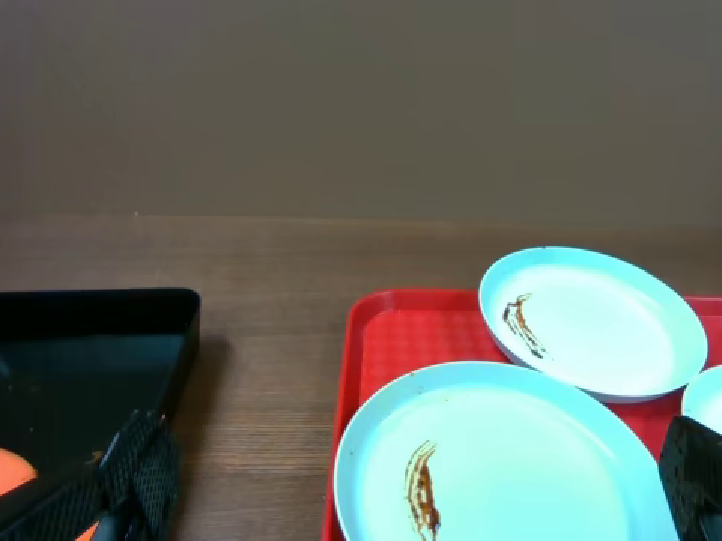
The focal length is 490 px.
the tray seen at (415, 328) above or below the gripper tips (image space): Above.
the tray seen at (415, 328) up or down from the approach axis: Down.
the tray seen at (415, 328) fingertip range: 32.1 centimeters.
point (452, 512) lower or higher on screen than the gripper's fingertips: Lower.
